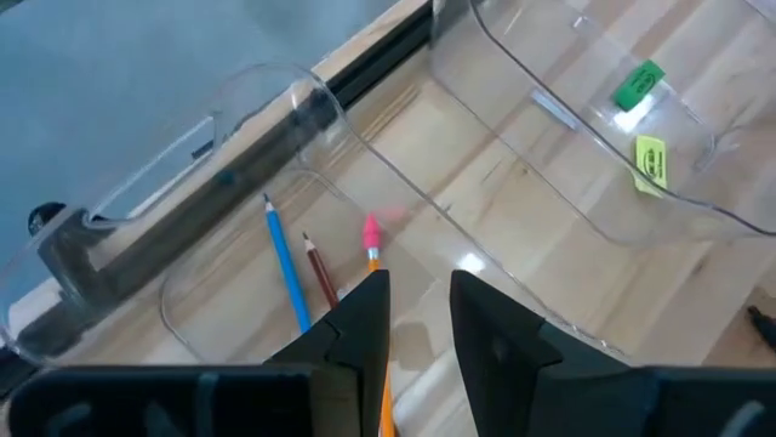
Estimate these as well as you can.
**Reading the image from its top edge downward, does the yellow eraser located at column 650, row 146 come before the green eraser located at column 645, row 77?**
no

**Turn the image upside down: which of the green eraser located at column 645, row 77 or the yellow eraser located at column 650, row 146 would now appear lower?**
the green eraser

**Annotating this image, I draw a line starting at the gripper and ending at the yellow eraser located at column 650, row 146. Does it head left or right?**
right

